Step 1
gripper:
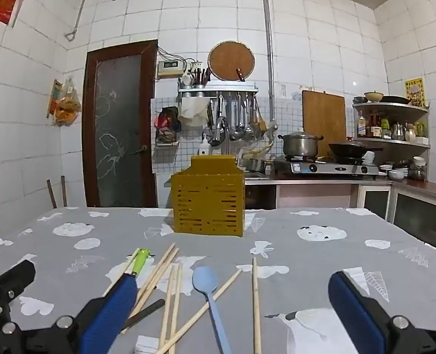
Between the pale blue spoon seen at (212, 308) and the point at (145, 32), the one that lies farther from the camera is the point at (145, 32).
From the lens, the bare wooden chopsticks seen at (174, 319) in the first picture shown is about 0.216 m away.
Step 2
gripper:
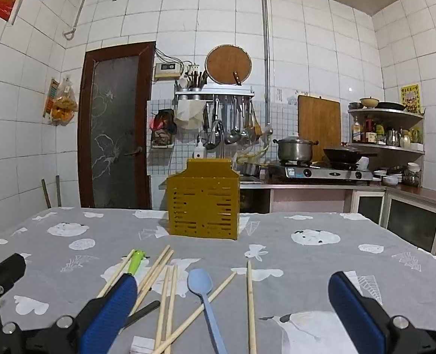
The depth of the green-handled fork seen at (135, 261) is 0.349 m.
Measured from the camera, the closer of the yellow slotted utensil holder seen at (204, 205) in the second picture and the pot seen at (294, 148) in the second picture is the yellow slotted utensil holder.
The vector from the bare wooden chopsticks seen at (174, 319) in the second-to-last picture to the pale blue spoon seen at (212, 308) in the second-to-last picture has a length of 0.045 m.
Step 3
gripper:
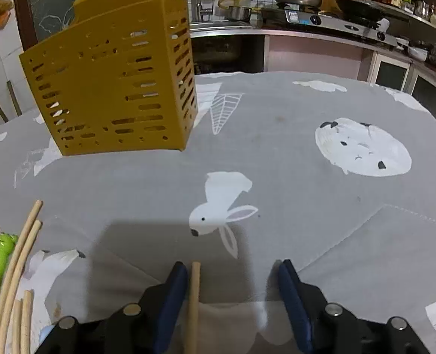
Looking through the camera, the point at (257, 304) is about 0.102 m away.
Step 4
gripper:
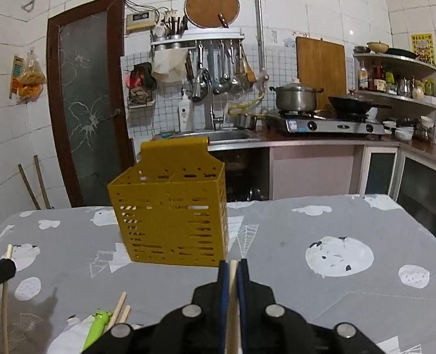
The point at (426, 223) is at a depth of 0.957 m.
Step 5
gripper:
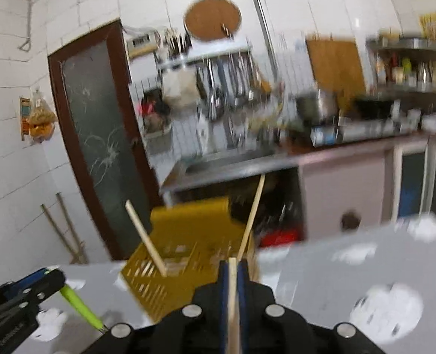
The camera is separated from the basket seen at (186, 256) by 0.297 m.
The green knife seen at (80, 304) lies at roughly 0.159 m from the camera.
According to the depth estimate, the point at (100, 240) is 1.690 m from the camera.
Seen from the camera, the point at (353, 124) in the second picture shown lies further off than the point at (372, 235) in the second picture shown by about 1.385 m.
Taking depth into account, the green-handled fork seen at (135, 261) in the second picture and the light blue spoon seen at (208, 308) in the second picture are 0.175 m apart.
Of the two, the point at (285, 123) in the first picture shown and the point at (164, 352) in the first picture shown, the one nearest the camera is the point at (164, 352) in the first picture shown.
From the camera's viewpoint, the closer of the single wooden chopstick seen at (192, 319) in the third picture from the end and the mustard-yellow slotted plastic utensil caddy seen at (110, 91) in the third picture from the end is the single wooden chopstick.
